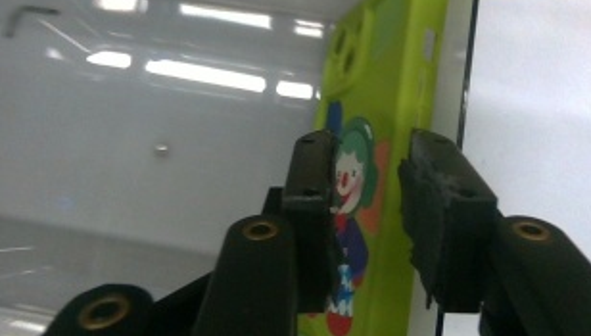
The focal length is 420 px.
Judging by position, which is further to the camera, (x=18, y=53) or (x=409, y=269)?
(x=18, y=53)

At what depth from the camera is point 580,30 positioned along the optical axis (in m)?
0.20

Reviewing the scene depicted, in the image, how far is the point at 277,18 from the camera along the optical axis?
0.21 m

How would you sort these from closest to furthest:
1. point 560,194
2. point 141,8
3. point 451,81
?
1. point 451,81
2. point 560,194
3. point 141,8

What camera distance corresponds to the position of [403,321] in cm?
12.3

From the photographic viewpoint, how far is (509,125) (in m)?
0.20

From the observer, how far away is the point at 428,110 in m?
0.11

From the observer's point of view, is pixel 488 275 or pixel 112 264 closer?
pixel 488 275

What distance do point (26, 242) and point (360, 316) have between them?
0.17 metres

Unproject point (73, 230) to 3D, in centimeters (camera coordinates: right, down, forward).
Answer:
(-10.4, 3.0, 20.8)

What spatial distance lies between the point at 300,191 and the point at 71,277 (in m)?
0.17

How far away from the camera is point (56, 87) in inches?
8.58

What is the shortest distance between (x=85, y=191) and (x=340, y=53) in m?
0.14

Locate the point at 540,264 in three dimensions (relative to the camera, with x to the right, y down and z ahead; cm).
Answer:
(3.7, 1.4, 6.1)

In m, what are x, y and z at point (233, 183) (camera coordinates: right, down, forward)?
(-0.029, 0.007, 0.205)

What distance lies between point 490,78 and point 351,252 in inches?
4.98

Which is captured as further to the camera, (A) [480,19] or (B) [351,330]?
(A) [480,19]

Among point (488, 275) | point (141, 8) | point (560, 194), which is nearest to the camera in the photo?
point (488, 275)

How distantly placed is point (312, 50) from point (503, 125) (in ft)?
0.34

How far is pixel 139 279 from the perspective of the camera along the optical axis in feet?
0.67

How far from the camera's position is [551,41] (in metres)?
0.20

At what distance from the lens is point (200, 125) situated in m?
0.21

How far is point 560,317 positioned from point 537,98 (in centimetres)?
18.0
